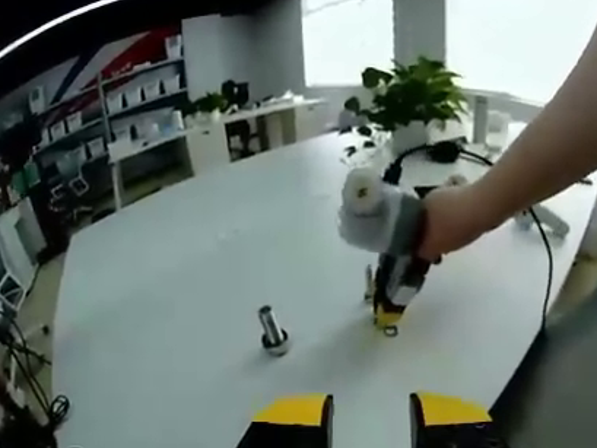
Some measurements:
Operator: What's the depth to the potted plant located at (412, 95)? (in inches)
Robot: 35.6 in
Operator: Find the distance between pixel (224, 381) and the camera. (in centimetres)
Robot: 33.9 cm
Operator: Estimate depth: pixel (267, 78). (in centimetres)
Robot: 514.1 cm
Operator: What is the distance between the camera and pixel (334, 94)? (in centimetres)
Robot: 399.5 cm
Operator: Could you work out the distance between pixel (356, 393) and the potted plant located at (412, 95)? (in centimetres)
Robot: 91.4 cm
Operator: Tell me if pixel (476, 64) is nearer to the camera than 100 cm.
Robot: no
